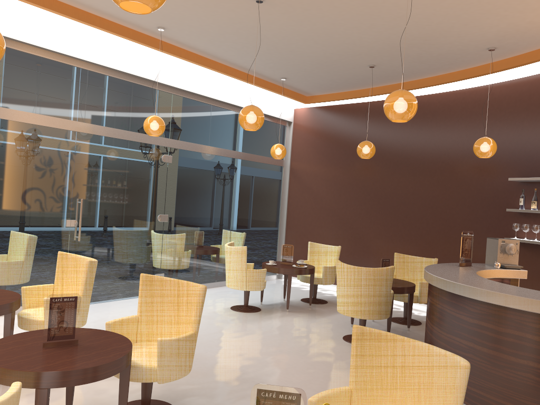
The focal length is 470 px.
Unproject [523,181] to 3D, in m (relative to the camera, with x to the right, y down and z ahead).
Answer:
(3.64, -0.31, 6.70)

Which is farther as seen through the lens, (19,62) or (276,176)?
(276,176)

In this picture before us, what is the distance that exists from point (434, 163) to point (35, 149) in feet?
20.7

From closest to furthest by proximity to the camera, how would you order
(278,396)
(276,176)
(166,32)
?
(278,396) < (166,32) < (276,176)

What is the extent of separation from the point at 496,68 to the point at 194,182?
5176 mm

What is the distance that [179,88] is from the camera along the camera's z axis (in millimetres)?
7877

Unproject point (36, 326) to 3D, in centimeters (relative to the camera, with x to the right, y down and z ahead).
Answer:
(-216, 115, 431)

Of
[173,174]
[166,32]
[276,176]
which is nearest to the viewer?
[166,32]

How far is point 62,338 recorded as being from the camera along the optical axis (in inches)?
118

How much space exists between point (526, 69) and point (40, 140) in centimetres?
690

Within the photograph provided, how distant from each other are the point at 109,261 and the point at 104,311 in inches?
33.1

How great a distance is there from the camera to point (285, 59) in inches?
297

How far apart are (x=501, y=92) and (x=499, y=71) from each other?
421 mm

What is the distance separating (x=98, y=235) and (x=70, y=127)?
1.61 metres

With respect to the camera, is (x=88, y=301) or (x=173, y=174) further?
(x=173, y=174)

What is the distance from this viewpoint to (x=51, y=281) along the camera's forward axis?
21.1 feet

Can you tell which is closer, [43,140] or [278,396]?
[278,396]

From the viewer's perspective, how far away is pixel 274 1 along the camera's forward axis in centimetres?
538

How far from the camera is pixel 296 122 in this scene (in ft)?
34.0

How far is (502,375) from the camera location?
146 inches

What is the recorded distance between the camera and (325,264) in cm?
850

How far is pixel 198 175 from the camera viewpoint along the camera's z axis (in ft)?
27.6

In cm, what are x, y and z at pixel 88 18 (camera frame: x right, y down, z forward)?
(-237, -240, 610)
